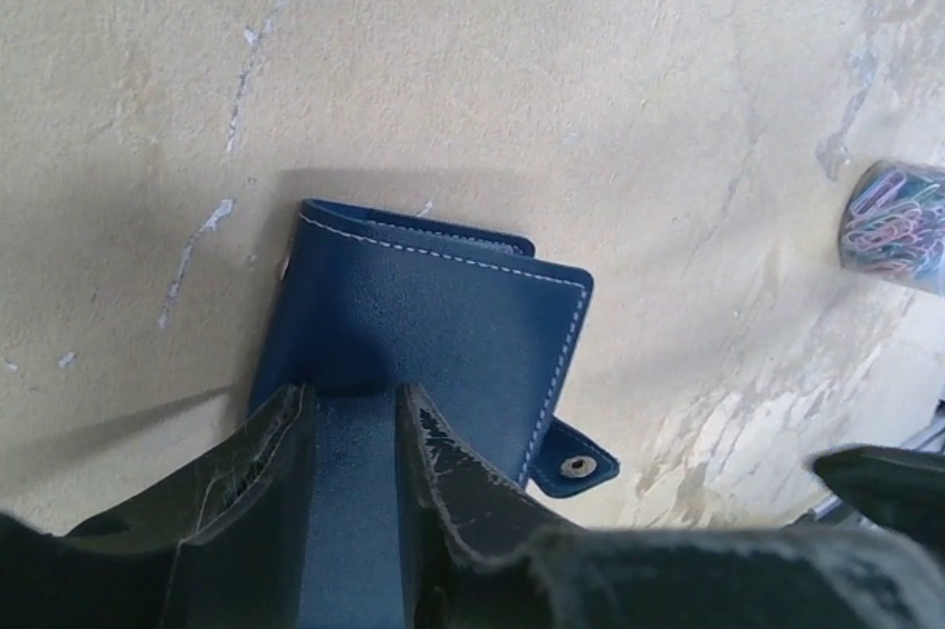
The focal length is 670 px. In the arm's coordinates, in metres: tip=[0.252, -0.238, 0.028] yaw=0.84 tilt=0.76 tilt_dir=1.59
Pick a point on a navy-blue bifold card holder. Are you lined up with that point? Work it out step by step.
Navy-blue bifold card holder: at (420, 302)
Spot straight below the gripper: (342, 391)
Gap right in the picture ≈ 0.017 m
Gap up in the picture ≈ 0.020 m
Picture right, in the arm's axes = (cos(yaw), sin(yaw)) = (cos(0.84), sin(0.84)) = (0.667, 0.745)
Picture up, in the arm's axes = (-sin(yaw), cos(yaw)) = (-0.745, 0.667)
Move = gap right × picture right + gap up × picture up = 0.017 × (0.667, 0.745) + 0.020 × (-0.745, 0.667) = (-0.004, 0.026) m
Goal = tip + move = (0.252, -0.238) + (-0.004, 0.026) = (0.248, -0.212) m
Length of the move = √((-0.004)² + 0.026²) = 0.026 m
Lined up (within 0.02 m)? 0.026 ≥ 0.02, so no
